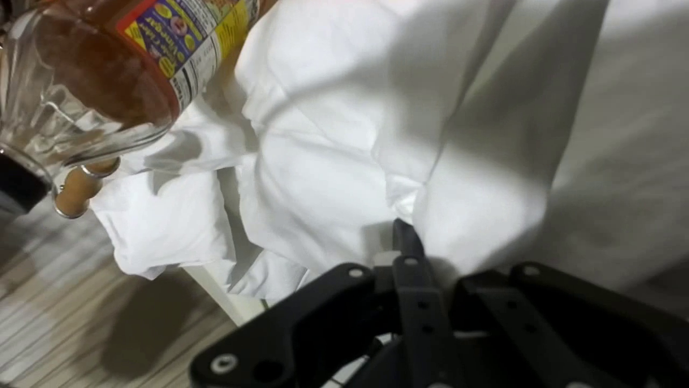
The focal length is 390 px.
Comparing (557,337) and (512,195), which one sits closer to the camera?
(557,337)

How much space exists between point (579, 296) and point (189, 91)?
0.615 feet

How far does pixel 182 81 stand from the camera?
191 mm

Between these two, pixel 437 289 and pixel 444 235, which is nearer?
pixel 437 289

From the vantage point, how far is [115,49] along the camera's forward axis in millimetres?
168

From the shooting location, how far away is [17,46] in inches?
6.43

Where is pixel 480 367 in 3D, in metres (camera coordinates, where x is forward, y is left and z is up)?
(0.086, -0.029, -0.037)

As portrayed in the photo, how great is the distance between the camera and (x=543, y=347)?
0.267 feet

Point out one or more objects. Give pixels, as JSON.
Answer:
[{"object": "white clothing", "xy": [377, 140]}]

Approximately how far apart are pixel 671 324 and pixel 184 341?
68.3 centimetres

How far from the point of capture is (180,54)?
0.611ft

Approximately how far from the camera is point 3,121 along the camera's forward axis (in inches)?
6.28

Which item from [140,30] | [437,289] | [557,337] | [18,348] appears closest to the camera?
[557,337]

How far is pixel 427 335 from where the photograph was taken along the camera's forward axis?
8.7 centimetres

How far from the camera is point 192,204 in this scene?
384 millimetres

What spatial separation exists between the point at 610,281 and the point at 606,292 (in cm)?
2.1

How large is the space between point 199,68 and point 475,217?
156mm

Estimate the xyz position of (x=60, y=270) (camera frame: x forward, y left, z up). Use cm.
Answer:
(61.1, 44.1, -11.5)
